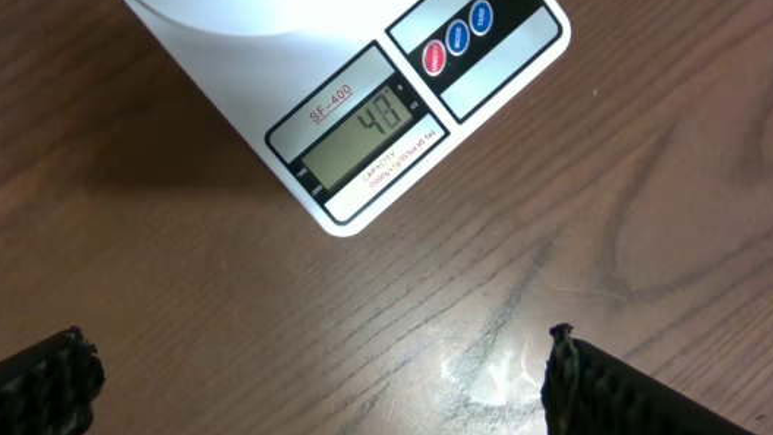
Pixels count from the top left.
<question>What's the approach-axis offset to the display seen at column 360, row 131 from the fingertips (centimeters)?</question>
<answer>About 13.7 centimeters.</answer>
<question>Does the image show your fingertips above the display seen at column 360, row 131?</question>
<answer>No.</answer>
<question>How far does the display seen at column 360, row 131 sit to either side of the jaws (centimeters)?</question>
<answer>Right by 1.6 centimeters.</answer>
